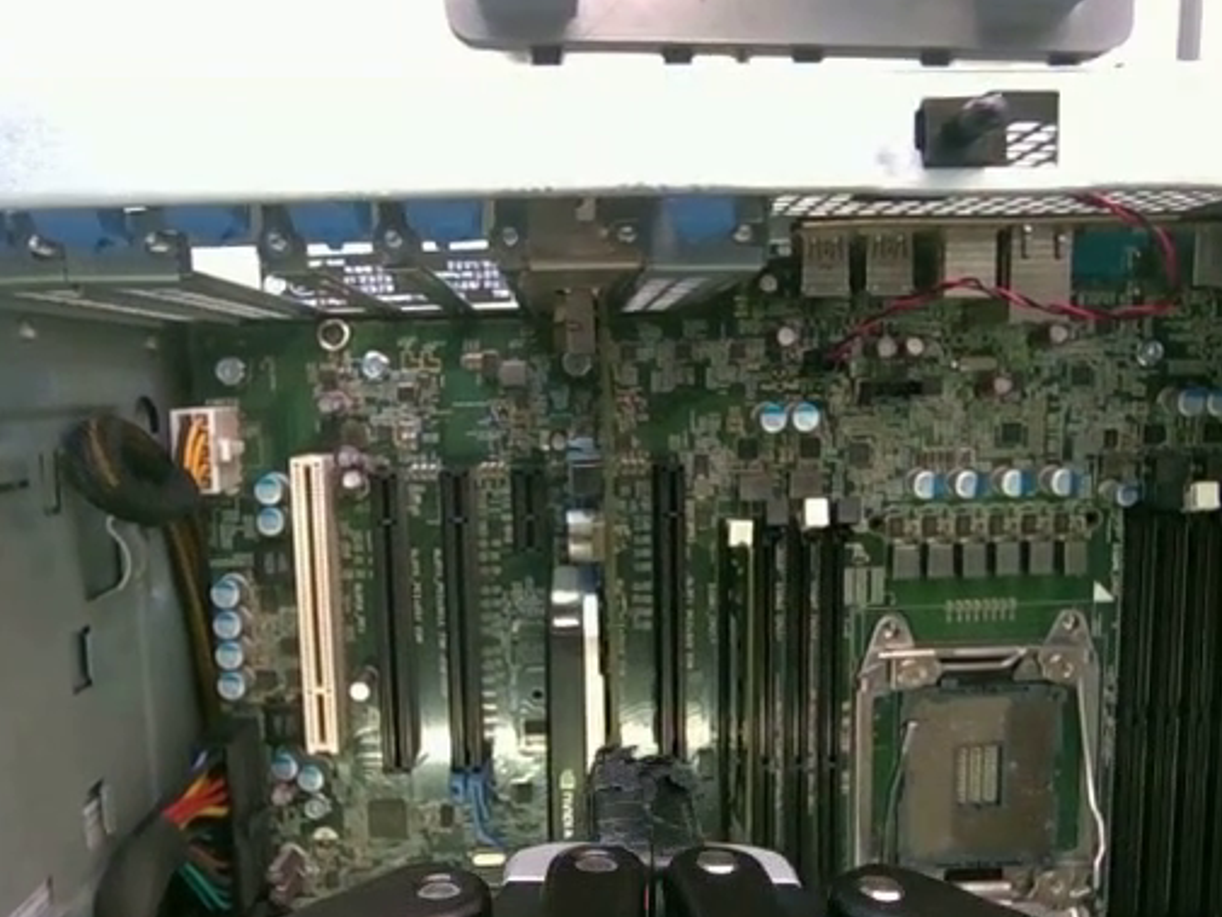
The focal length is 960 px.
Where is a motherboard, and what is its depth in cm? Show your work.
Position in the image: (780, 538)
Opposite edges: (215, 616), (1129, 565)
Apparent size = √((1129 - 215)² + (616 - 565)²) = 915 px
True size ≈ 27.3 cm
Distance = focal length · true size / apparent size = 960 · 27.3 / 915 = 28.6 cm
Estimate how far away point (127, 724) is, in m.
0.24
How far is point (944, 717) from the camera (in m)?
0.29
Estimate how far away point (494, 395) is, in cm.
27.8
